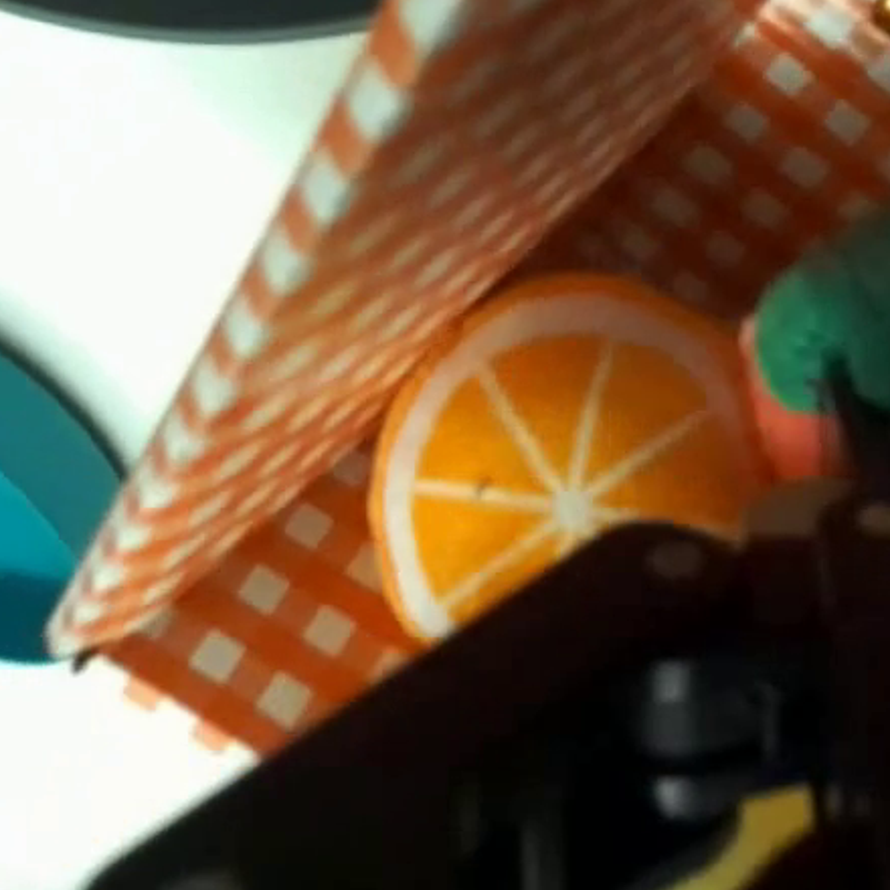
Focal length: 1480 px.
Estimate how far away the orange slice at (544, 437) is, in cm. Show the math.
Physical span ≈ 4.8 cm
Opposite edges: (370, 498), (737, 371)
Span in the image = sqrt((737 - 370)^2 + (498 - 371)^2) = 388 px
Distance from the camera = focal length * physical span / span in the image = 1480 * 4.8 / 388 = 18.3 cm
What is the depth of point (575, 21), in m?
0.121
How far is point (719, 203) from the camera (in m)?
0.222
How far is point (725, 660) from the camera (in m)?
0.119
